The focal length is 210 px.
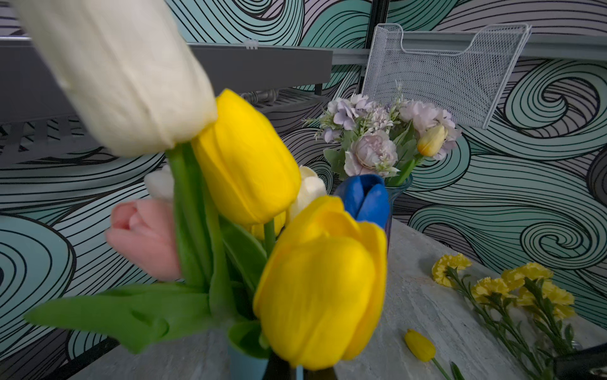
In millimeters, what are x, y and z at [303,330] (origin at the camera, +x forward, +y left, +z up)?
(64, -1, -38)

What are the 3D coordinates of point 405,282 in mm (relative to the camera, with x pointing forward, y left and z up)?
(460, -228, -179)

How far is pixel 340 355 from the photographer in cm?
6.3

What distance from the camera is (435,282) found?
461 mm

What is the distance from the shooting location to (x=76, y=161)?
272mm

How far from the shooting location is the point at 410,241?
1.836 feet

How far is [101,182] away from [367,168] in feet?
1.209

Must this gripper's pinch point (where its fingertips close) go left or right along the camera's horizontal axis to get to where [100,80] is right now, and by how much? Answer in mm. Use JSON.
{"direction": "left", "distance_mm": 45}

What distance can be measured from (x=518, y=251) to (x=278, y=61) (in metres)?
0.661

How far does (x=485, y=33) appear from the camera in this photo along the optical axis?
1.197 ft

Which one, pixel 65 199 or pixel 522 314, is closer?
pixel 65 199

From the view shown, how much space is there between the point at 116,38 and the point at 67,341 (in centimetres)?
50.5

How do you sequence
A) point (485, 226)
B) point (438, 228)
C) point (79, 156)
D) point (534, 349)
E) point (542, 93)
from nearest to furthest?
1. point (79, 156)
2. point (534, 349)
3. point (542, 93)
4. point (485, 226)
5. point (438, 228)

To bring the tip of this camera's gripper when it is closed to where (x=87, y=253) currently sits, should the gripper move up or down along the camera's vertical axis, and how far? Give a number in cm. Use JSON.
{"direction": "down", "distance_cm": 3.2}

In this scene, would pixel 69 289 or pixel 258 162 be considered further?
pixel 69 289

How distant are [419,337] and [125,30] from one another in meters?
0.465

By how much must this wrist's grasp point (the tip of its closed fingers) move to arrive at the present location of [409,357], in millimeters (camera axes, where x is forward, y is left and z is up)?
(255, -182, -201)

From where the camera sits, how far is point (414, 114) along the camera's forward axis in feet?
1.138

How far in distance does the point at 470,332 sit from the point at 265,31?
61.8 cm

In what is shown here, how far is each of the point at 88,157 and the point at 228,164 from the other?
0.331 metres

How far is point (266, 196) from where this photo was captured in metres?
0.073

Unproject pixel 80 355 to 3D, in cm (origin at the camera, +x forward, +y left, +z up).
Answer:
(35.2, 36.6, -25.1)

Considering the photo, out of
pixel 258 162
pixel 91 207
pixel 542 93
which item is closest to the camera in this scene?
pixel 258 162

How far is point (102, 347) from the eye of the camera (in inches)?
14.21

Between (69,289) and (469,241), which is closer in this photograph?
(69,289)

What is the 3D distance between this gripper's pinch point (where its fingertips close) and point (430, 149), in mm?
329

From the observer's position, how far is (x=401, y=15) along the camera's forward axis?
0.504 m
